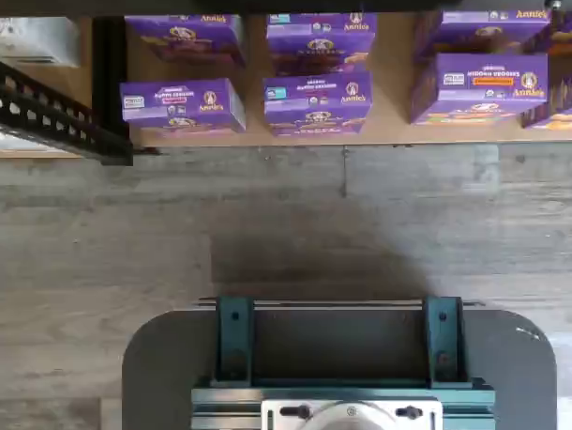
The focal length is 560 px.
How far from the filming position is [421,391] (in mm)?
591

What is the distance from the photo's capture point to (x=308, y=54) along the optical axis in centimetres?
80.3

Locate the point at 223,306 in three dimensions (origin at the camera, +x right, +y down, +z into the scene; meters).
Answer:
(-0.071, 0.104, 0.643)

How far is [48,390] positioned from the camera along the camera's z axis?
1.021 m

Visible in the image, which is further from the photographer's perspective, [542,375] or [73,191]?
[73,191]

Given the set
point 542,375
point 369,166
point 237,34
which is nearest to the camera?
point 542,375

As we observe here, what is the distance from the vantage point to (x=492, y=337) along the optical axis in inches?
25.86

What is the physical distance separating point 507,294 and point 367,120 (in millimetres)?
390

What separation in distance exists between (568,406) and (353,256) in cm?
45.3

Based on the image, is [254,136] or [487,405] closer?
[487,405]

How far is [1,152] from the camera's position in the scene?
96.9cm

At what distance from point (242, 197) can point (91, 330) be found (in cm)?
35.9

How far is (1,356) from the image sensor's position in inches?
40.45

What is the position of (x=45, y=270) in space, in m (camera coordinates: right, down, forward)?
(-0.429, 0.100, 1.025)

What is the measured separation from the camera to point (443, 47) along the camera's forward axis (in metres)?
0.828

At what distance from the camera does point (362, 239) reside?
3.260 feet

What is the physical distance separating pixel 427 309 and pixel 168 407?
12.67 inches

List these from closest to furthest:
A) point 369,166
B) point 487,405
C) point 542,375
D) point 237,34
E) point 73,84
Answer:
point 487,405 → point 542,375 → point 237,34 → point 73,84 → point 369,166

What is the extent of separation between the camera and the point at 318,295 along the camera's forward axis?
0.996m

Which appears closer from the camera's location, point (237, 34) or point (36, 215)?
point (237, 34)

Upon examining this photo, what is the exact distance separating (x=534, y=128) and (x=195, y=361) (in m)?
0.629

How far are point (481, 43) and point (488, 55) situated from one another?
0.356 ft

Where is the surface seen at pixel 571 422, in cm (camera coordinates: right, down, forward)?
(49.5, 35.8, 97.0)
